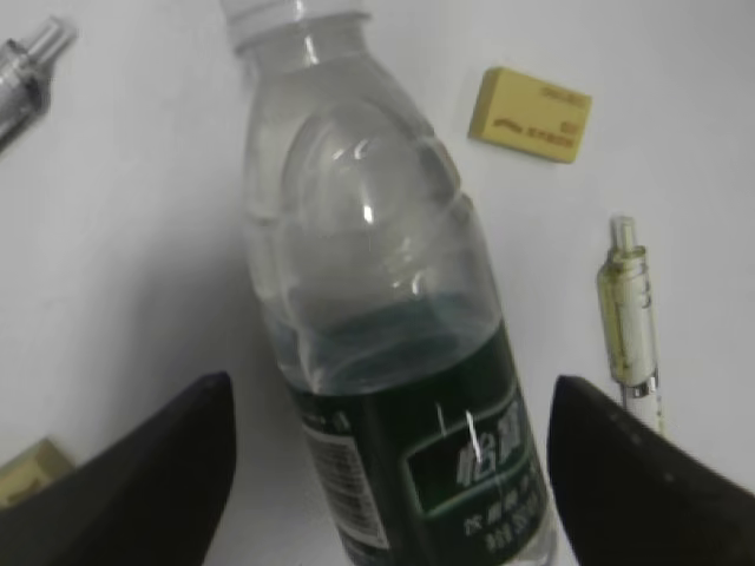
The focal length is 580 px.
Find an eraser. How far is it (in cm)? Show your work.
Position in the image: (530, 114)
Endpoints: (477, 100), (584, 129)
Size in pixels = sqrt((584 - 477)^2 + (129 - 100)^2) = 111 px
Physical size ≈ 3.2 cm
Depth = focal length * physical size / size in pixels = 580 * 3.2 / 111 = 16.7 cm
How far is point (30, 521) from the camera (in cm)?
6.9
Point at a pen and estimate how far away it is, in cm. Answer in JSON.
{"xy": [628, 320], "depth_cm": 19.1}
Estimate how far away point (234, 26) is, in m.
0.152
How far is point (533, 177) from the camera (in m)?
0.181
